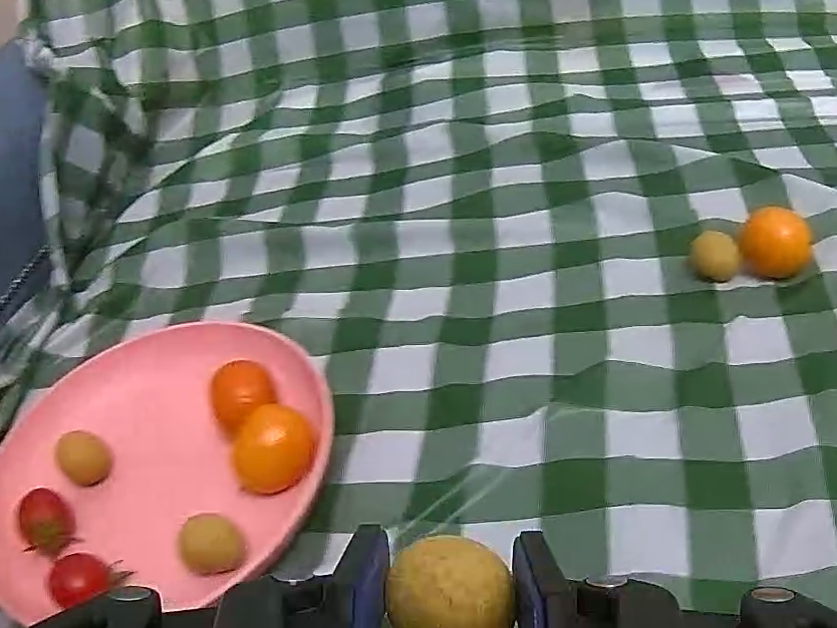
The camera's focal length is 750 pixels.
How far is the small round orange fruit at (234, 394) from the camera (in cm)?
36.9
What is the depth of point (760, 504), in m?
0.28
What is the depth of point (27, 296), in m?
0.50
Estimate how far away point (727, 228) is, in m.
0.41
